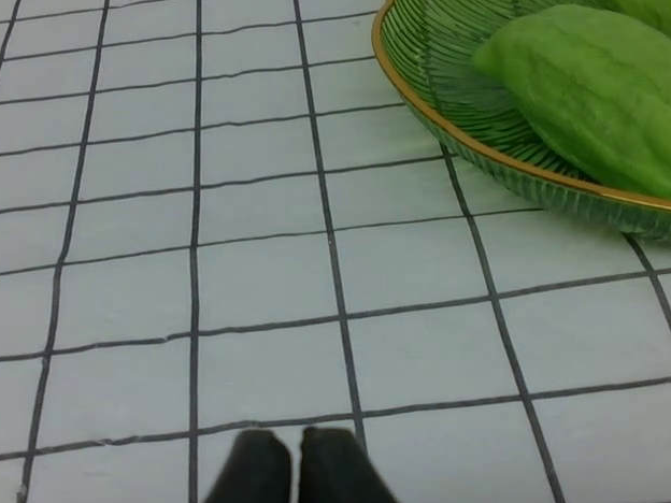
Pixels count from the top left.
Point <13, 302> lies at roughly 328 mm from the camera.
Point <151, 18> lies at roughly 476 mm from the camera.
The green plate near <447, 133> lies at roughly 320 mm from the camera.
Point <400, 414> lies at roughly 281 mm from the camera.
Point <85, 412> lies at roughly 289 mm from the camera.
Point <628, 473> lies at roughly 261 mm from the camera.
